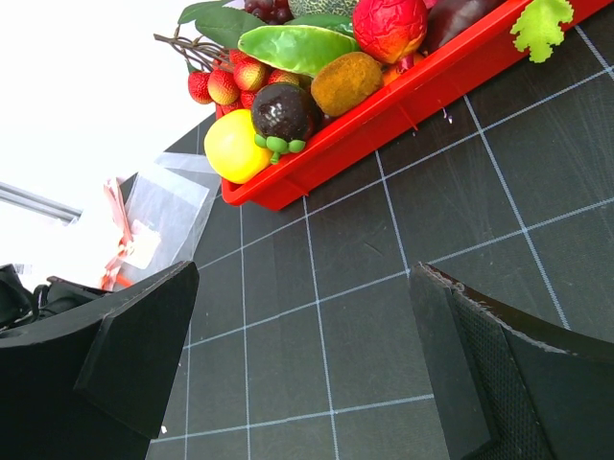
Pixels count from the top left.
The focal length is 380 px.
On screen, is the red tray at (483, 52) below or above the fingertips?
Above.

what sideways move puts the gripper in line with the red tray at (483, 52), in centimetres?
Right: 15.3 cm.

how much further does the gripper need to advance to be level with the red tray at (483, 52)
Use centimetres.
Approximately 24.4 cm.

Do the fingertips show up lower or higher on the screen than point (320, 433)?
Higher.

